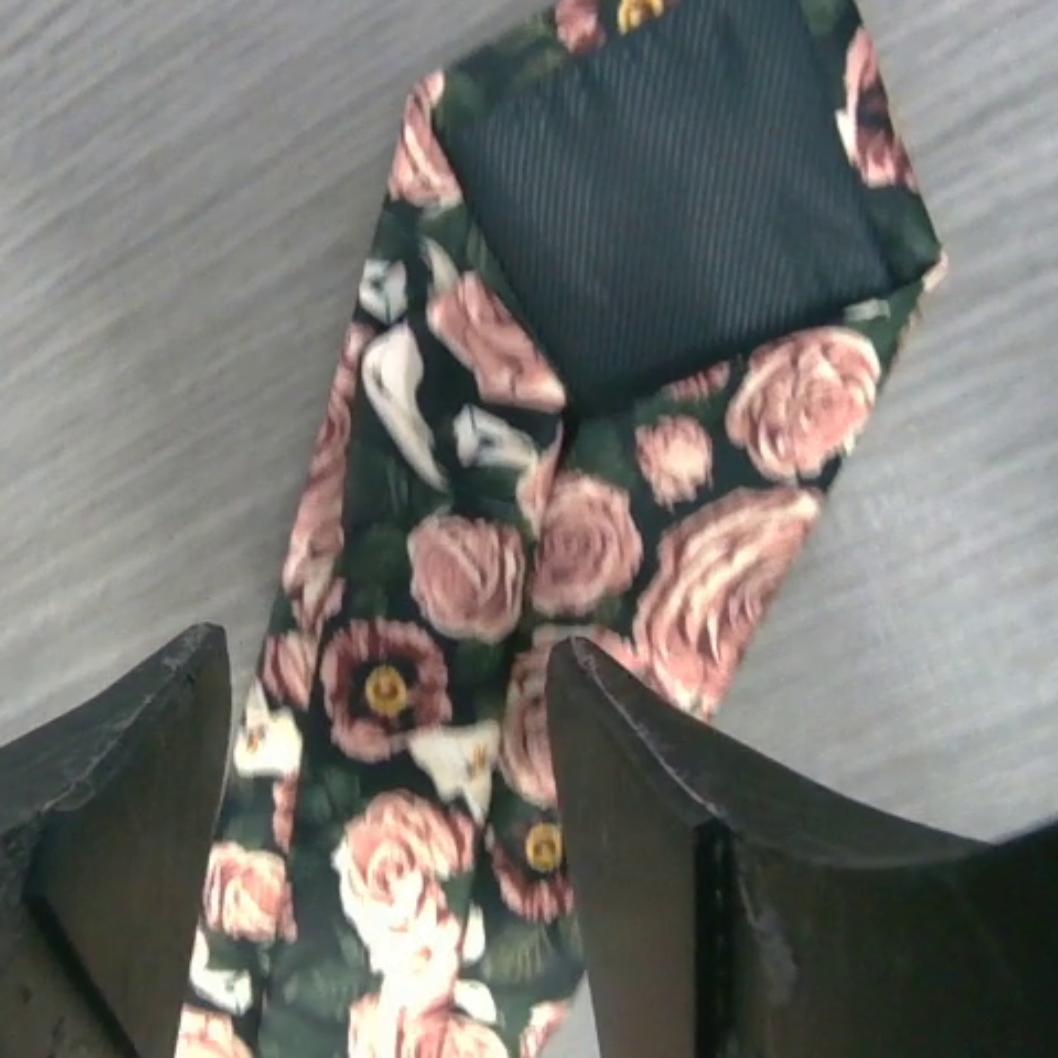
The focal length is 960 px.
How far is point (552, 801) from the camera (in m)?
0.158
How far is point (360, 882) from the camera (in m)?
0.165
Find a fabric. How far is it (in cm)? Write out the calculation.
Pixel: (620, 353)
Edge pixels: (311, 474), (771, 597)
Apparent span = √((771 - 311)² + (597 - 474)²) = 476 px
Physical span ≈ 7.5 cm
Depth = focal length · physical span / apparent span = 960 · 7.5 / 476 = 15.1 cm
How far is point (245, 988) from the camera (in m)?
0.176
